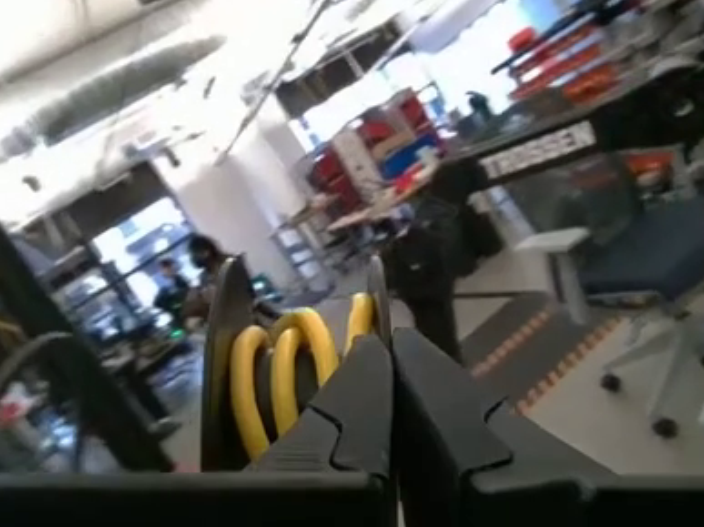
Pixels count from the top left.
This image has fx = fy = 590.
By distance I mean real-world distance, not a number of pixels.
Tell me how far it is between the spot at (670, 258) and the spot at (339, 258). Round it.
That's roughly 158 in.
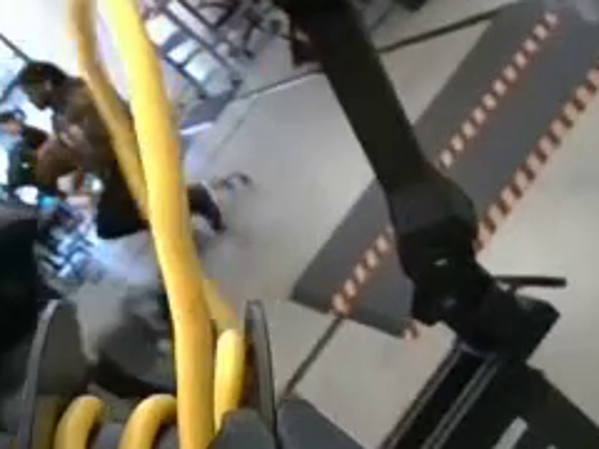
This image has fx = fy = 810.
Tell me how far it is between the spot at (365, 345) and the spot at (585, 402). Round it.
That's roughly 34 in.
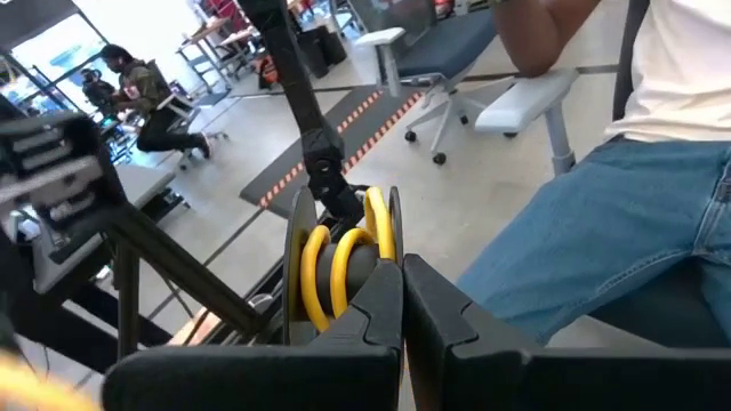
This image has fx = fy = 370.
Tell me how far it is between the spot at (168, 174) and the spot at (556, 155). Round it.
That's roughly 35 in.
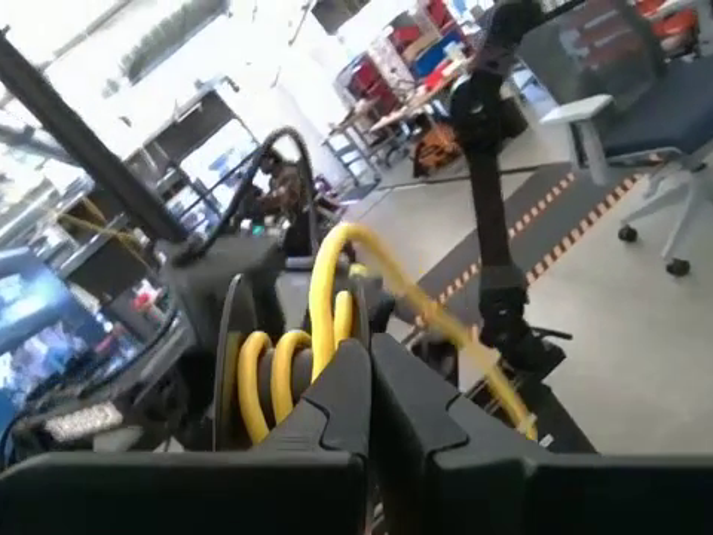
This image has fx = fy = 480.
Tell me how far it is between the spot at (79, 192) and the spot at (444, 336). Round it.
That's roughly 177 in.
